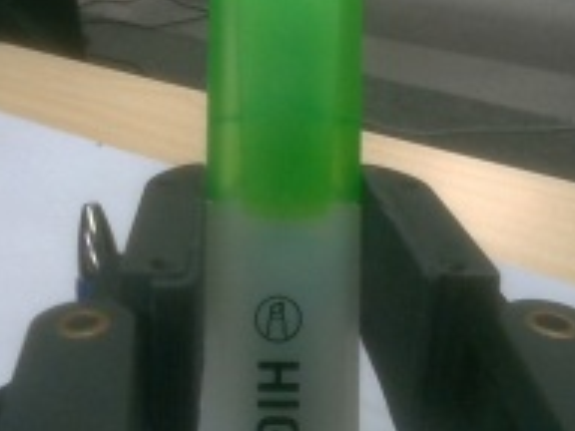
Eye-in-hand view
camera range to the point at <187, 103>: 44.0 centimeters
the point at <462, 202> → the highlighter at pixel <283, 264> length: 30.4 centimeters
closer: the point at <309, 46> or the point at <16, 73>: The point at <309, 46>
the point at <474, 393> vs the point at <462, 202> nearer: The point at <474, 393>
